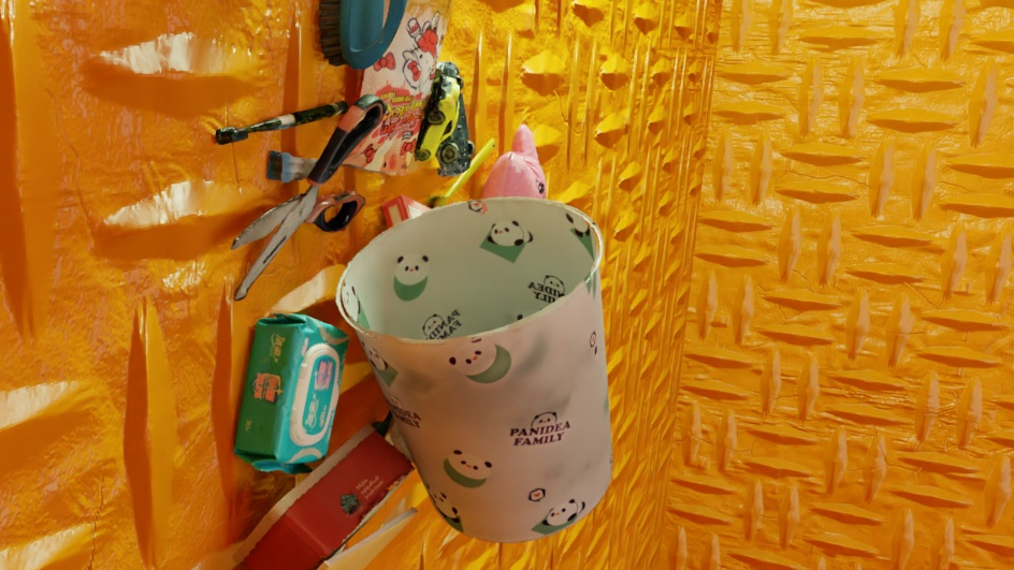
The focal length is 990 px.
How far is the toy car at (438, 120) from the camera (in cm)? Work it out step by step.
Endpoints: (452, 76), (427, 160)
True size ~ 8.8 cm
Size in the image = sqrt((452 - 427)**2 + (160 - 76)**2) = 88 px
Depth = focal length * true size / size in the image = 990 * 8.8 / 88 = 99.0 cm
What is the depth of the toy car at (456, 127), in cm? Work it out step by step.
Endpoints: (439, 63), (458, 175)
True size ~ 12.0 cm
Size in the image = sqrt((458 - 439)**2 + (175 - 63)**2) = 114 px
Depth = focal length * true size / size in the image = 990 * 12.0 / 114 = 104.2 cm
